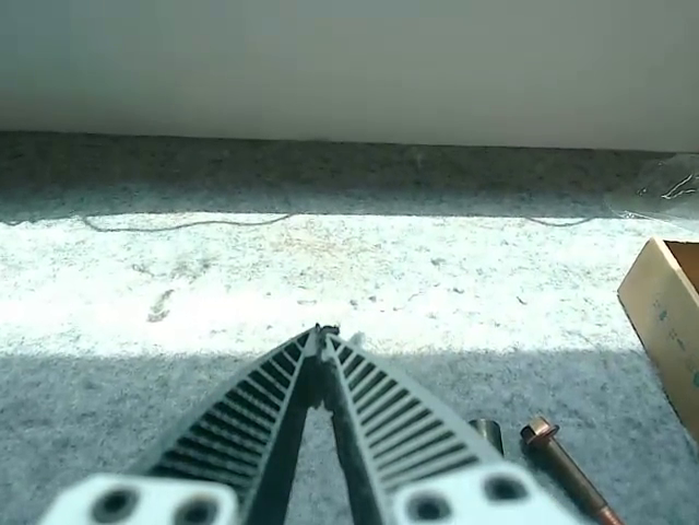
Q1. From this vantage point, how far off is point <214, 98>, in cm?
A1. 44.4 cm

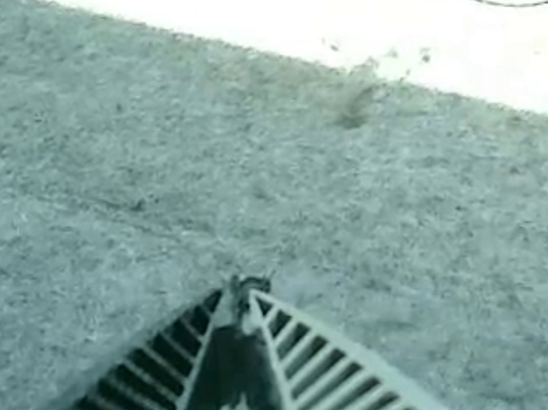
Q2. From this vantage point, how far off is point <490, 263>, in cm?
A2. 27.5 cm

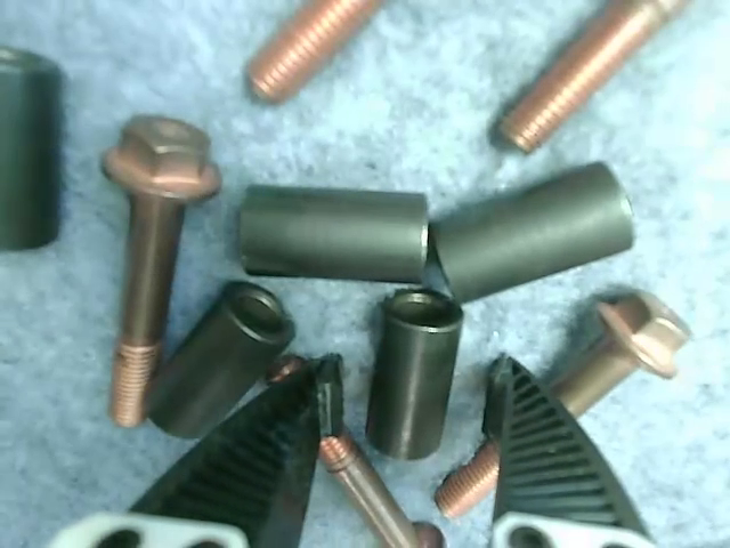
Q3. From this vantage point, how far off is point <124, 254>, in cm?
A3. 11.0 cm

